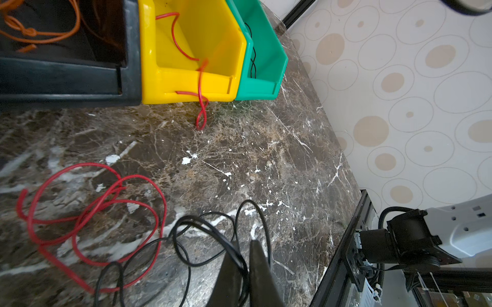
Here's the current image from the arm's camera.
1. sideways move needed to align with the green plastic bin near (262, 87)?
Right 0.033 m.
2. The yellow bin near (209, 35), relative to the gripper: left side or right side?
Left.
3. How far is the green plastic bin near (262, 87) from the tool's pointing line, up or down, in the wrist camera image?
Up 0.052 m.
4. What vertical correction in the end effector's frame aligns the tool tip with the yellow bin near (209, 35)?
Up 0.116 m.
